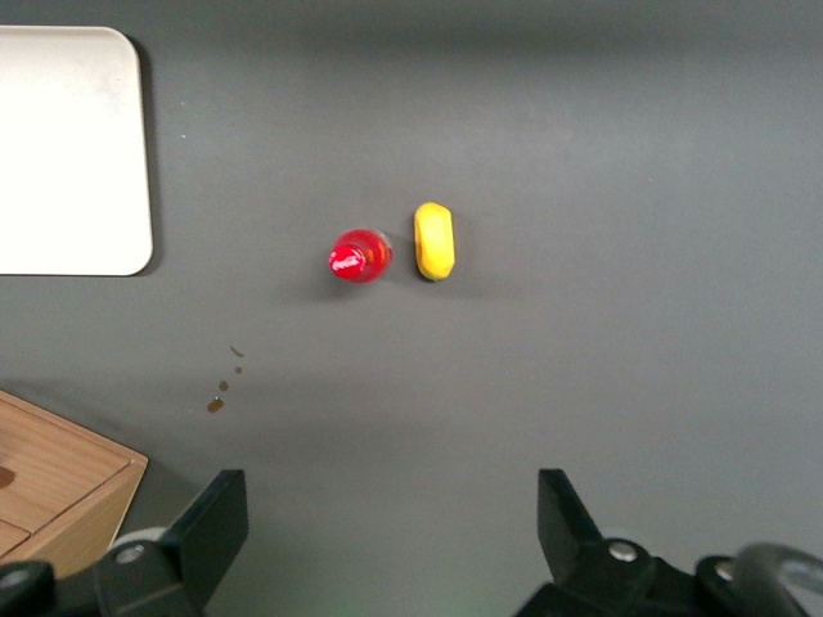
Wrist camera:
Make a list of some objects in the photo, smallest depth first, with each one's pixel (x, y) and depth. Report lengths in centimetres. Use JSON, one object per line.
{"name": "red bottle", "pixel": [364, 255], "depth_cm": 40.4}
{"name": "wooden box", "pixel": [67, 490], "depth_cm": 50.5}
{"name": "yellow block", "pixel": [432, 221], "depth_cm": 52.1}
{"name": "white tray", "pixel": [73, 180], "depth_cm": 56.0}

